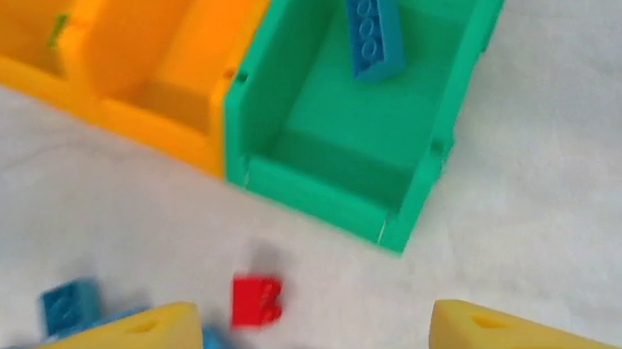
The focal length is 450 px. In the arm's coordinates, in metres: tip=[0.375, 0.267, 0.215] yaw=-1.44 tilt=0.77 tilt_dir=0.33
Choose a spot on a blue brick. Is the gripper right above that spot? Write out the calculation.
Blue brick: at (374, 28)
Where the gripper would land: (373, 301)
Offset right in the picture ≈ 0.011 m
Offset up in the picture ≈ 0.171 m
Picture right, in the arm's axes = (cos(yaw), sin(yaw)) = (cos(-1.44), sin(-1.44)) = (0.130, -0.991)
Picture up, in the arm's axes = (-sin(yaw), cos(yaw)) = (0.991, 0.130)
Move = offset right · picture right + offset up · picture up = 0.011 · (0.130, -0.991) + 0.171 · (0.991, 0.130) = (0.171, 0.011) m
New position = tip + move = (0.375, 0.267) + (0.171, 0.011) = (0.546, 0.278) m
Distance to move = √(0.171² + 0.011²) = 0.171 m
Lined up (within 0.02 m)? 0.171 ≥ 0.02, so no
